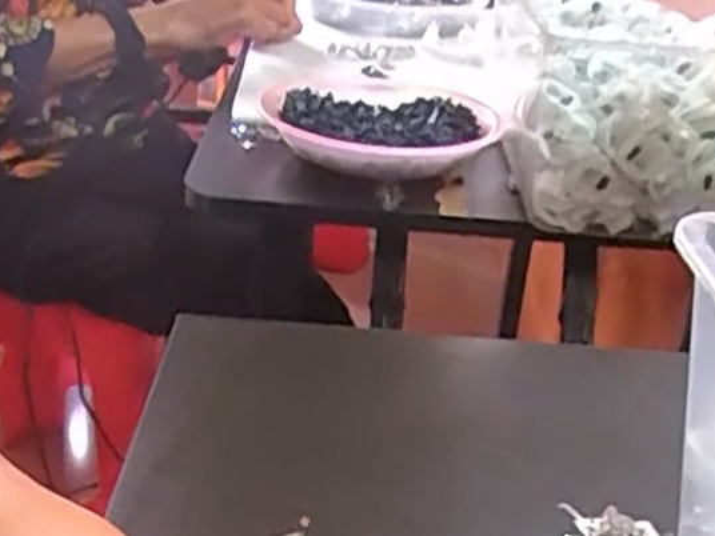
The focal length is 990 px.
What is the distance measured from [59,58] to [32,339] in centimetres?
29.0

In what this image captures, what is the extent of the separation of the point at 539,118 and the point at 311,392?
278 mm

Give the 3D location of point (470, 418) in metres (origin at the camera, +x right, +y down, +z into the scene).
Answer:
(0.056, 0.075, 0.494)

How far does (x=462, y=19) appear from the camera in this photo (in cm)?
103.0

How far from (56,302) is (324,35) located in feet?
1.299

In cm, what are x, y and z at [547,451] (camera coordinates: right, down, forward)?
(9.0, 8.7, 46.9)

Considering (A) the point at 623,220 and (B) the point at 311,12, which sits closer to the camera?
(A) the point at 623,220

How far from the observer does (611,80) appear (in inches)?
25.84

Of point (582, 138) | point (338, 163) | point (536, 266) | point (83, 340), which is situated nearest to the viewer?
point (582, 138)

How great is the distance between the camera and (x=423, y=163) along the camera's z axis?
2.325 feet

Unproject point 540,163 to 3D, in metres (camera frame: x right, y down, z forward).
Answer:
(0.126, -0.072, 0.679)

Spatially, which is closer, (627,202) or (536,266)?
(627,202)

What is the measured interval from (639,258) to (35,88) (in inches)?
34.78

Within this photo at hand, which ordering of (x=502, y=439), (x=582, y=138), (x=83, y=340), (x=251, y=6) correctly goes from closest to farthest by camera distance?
(x=502, y=439), (x=582, y=138), (x=251, y=6), (x=83, y=340)

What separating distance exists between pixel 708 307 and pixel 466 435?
0.173 m

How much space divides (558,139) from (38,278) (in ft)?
2.016

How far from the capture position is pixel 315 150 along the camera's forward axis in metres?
0.721

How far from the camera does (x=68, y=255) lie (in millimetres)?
1034

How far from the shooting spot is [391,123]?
0.785 metres

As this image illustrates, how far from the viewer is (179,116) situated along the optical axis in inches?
49.11

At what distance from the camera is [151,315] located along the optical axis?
1.021 metres

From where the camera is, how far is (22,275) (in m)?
1.037

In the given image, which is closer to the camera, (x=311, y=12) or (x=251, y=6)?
(x=251, y=6)
